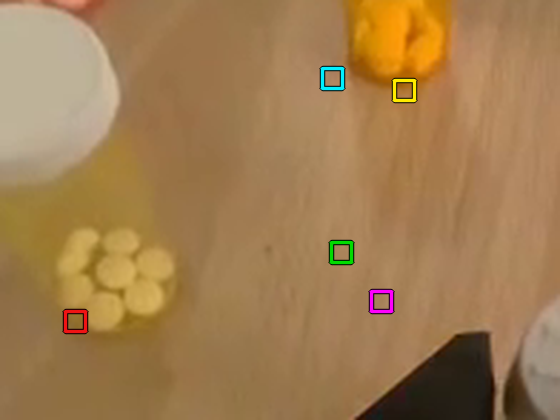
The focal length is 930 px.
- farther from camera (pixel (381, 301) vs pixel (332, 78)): Pixel (332, 78).
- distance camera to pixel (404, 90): 8 in.
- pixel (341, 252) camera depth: 7 in.
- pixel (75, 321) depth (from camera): 7 in.
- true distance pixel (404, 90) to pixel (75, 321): 3 in.
